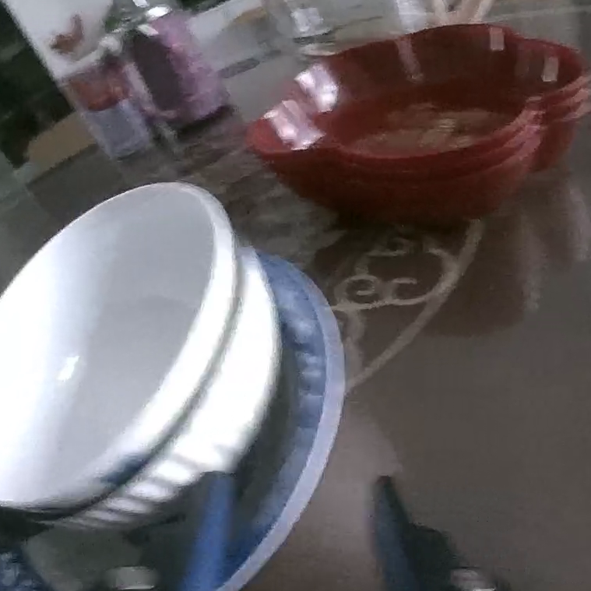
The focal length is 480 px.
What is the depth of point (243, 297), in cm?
12.0
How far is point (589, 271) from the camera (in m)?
0.166
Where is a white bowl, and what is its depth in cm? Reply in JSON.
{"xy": [215, 434], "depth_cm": 11.1}
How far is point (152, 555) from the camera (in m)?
0.086
